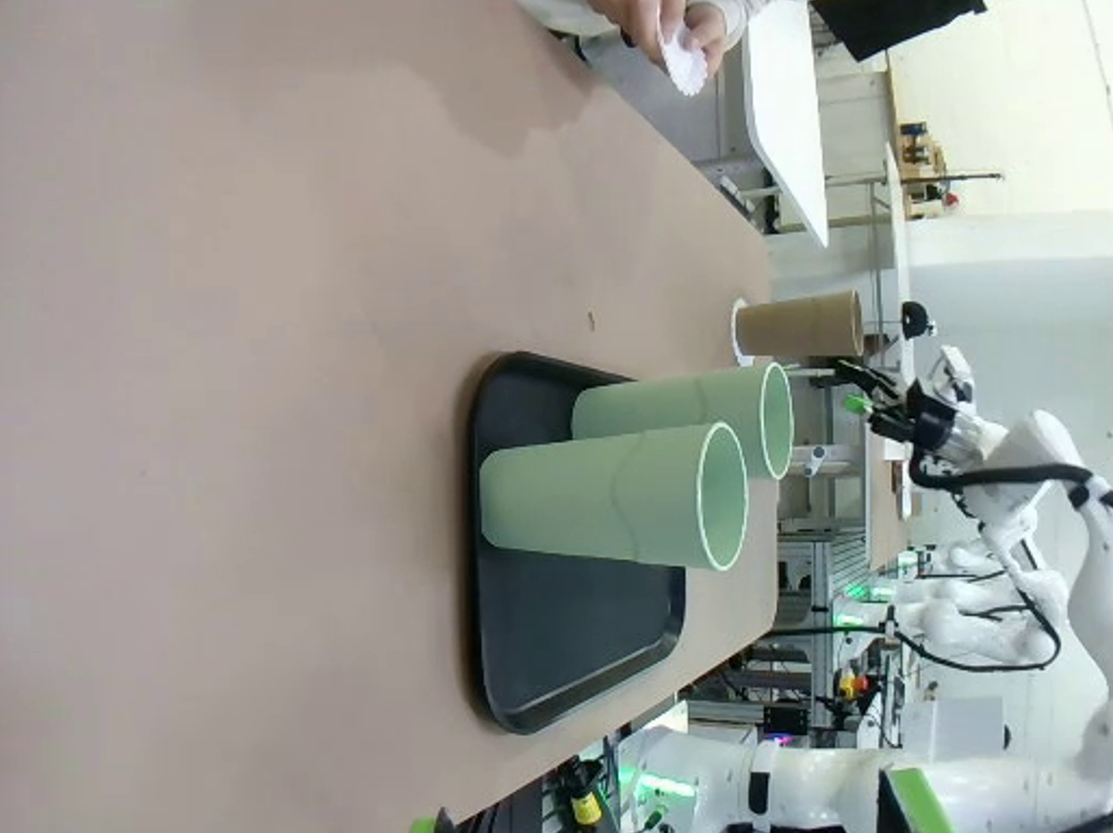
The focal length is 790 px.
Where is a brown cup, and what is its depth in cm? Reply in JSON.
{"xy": [823, 326], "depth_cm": 96.0}
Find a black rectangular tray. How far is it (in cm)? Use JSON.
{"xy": [567, 625], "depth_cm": 61.3}
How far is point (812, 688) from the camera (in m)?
2.17
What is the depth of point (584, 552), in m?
0.47
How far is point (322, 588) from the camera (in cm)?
37.3
